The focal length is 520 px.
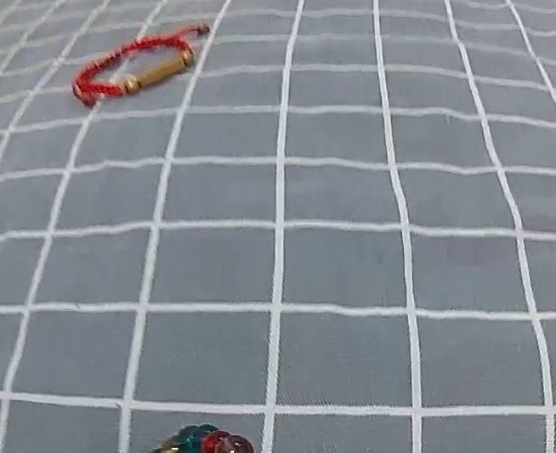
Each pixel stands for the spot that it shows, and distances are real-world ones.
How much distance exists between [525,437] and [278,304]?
100 mm

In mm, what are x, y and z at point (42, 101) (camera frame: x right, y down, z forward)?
(-134, -80, 282)

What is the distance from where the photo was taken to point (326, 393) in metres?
0.167

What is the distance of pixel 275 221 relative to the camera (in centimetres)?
21.1

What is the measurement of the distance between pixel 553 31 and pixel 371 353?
287 mm

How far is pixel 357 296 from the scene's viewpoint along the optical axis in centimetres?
18.8

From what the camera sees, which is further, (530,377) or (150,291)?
(150,291)

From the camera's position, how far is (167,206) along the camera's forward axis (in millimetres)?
218

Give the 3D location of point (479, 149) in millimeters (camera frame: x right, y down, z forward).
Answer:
(94, -40, 235)

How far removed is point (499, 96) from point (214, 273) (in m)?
0.181

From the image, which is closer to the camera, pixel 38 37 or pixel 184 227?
pixel 184 227

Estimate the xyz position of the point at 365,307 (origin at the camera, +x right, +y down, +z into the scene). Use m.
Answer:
(0.032, 0.029, 0.185)

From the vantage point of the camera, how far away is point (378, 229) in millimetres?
207

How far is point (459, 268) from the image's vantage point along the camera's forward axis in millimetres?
194

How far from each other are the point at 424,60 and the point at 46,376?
25.1cm

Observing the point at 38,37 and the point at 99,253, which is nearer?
the point at 99,253

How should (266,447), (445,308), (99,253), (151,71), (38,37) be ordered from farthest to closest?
1. (38,37)
2. (151,71)
3. (99,253)
4. (445,308)
5. (266,447)

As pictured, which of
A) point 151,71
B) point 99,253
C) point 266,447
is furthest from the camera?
point 151,71

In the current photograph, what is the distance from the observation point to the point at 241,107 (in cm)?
25.8

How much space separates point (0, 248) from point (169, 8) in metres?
0.219

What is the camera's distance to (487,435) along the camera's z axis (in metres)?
0.155

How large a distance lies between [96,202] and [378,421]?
15.0cm

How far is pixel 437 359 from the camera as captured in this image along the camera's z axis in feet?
0.564
